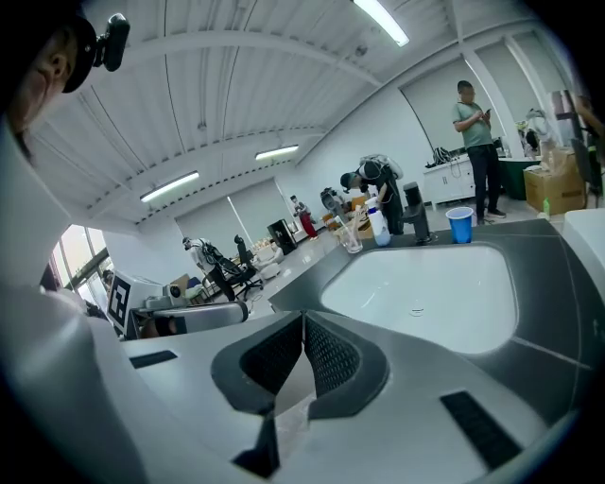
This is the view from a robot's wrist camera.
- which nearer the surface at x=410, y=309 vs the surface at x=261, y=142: The surface at x=410, y=309
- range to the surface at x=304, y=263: 3.07 metres
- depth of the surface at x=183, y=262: 3.31 metres
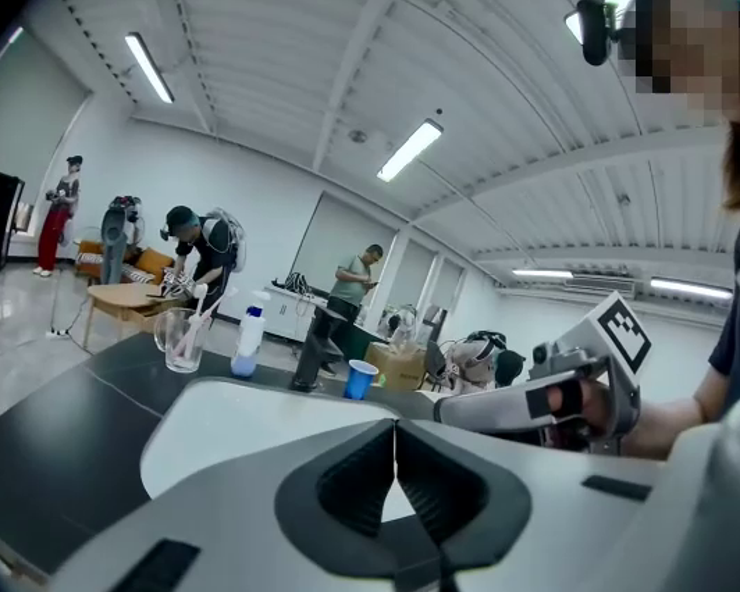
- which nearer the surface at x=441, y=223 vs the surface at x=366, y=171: The surface at x=366, y=171
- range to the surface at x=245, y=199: 3.05 metres
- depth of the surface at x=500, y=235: 3.24 metres
